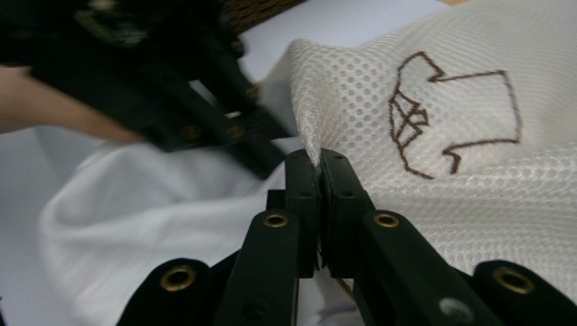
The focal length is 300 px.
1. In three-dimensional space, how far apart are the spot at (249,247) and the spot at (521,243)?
5.8 inches
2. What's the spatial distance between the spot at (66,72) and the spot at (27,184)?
7.8 inches
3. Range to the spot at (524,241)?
5.6 inches
